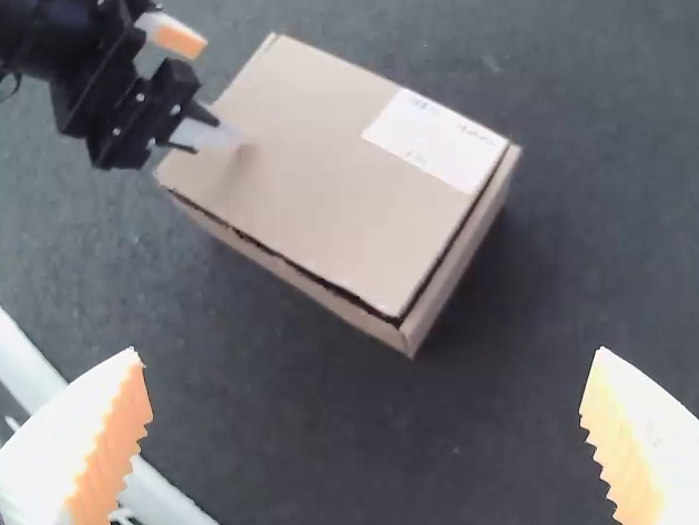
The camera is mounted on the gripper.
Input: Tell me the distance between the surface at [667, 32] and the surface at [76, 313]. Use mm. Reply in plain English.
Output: The distance from the surface at [667, 32] to the surface at [76, 313] is 557 millimeters.
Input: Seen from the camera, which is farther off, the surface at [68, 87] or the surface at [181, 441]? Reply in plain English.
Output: Between the surface at [68, 87] and the surface at [181, 441], the greater distance from the camera belongs to the surface at [181, 441].
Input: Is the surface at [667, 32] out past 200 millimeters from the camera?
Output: Yep
